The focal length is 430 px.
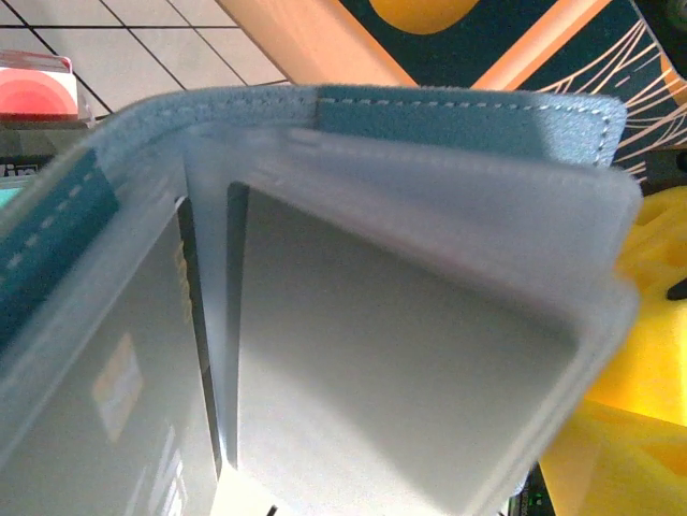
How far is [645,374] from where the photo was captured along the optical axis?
82mm

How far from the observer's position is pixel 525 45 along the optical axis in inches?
20.49

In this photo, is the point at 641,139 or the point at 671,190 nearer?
the point at 671,190

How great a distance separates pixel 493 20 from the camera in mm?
522

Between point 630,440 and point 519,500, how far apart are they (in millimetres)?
405

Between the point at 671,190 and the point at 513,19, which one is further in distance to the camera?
the point at 513,19

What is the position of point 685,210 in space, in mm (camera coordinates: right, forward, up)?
(83, 101, 12)

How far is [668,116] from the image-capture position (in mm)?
488

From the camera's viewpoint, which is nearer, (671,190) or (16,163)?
(671,190)

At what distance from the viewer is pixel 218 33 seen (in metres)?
0.55

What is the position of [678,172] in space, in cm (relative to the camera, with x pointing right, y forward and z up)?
(10.5, 13.0, 2.7)

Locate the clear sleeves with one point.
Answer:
(408, 356)

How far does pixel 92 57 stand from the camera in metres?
0.38

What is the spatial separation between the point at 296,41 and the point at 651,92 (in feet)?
1.52

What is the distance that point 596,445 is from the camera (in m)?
0.07

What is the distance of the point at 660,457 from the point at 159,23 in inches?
22.34

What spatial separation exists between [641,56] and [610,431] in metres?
0.56

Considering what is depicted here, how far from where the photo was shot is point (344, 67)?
614 millimetres
